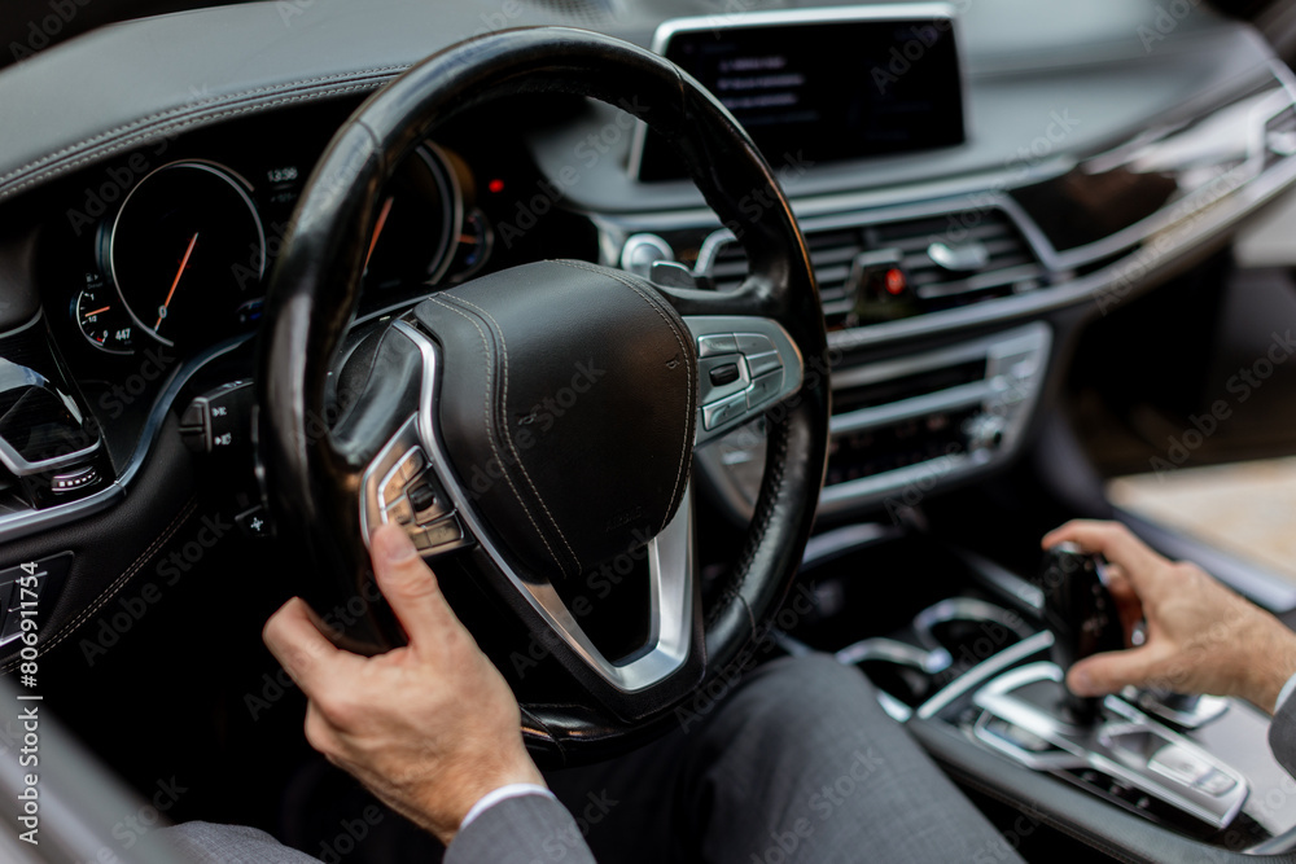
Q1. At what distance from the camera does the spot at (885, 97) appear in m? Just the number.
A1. 1.250

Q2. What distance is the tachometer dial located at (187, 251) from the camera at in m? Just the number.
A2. 0.900

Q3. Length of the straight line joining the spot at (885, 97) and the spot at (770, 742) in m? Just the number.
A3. 0.576

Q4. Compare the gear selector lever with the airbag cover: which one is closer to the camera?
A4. airbag cover

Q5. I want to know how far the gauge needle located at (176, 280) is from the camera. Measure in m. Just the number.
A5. 0.894

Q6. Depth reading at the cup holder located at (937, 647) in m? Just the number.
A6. 1.299

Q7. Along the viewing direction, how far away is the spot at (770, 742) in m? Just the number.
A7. 0.940

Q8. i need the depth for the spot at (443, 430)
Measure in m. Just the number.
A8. 0.750

